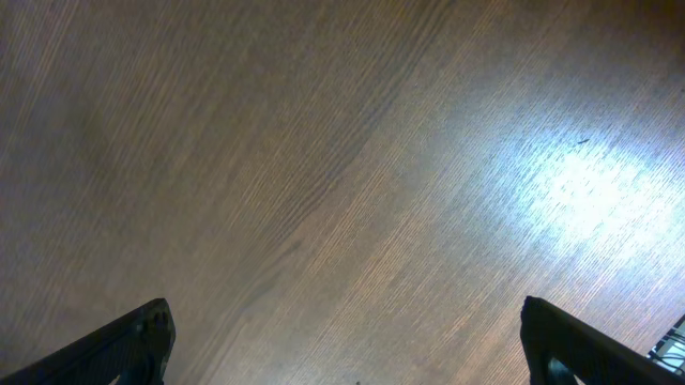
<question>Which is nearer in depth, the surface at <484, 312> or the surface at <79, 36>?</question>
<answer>The surface at <79, 36>.</answer>
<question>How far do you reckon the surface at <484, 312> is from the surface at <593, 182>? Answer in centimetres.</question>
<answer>About 16.5cm.</answer>
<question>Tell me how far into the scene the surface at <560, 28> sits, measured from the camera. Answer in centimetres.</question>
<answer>About 30.0cm.</answer>
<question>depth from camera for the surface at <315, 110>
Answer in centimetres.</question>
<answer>About 31.5cm.</answer>
